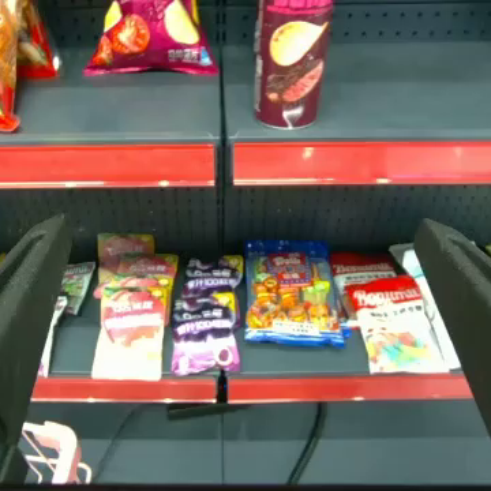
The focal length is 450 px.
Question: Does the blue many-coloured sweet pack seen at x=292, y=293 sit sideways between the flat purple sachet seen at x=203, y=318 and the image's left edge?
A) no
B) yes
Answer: A

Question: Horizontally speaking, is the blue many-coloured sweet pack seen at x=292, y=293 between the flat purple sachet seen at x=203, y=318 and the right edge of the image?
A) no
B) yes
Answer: B

